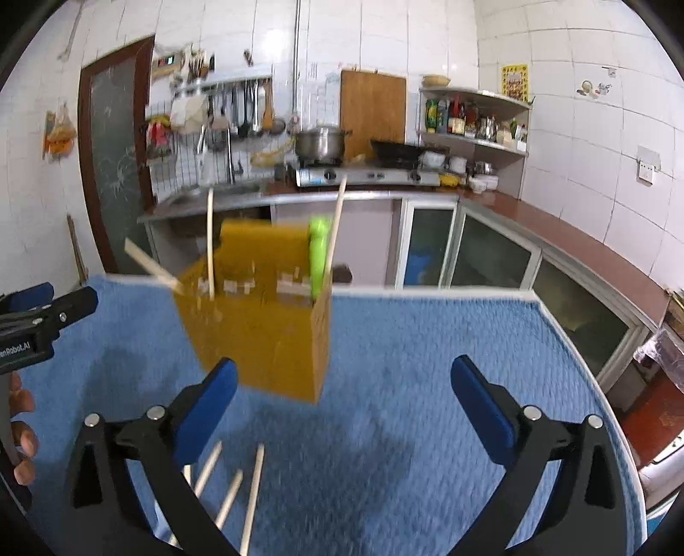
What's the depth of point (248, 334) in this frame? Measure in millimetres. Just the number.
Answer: 227
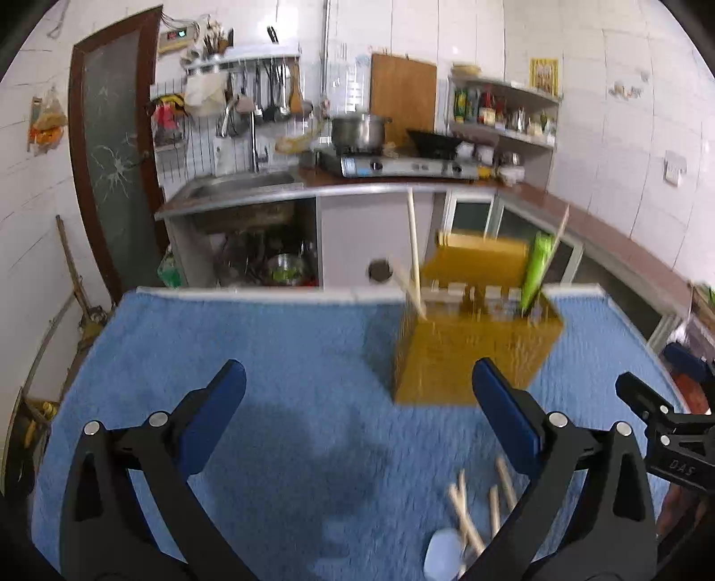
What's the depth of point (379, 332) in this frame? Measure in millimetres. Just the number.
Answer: 375
